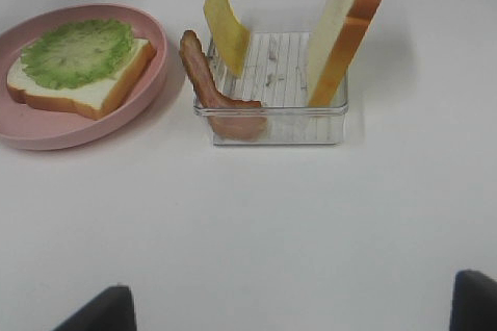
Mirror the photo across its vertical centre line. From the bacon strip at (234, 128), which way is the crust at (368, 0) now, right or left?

Left.

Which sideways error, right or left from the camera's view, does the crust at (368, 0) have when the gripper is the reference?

Right.

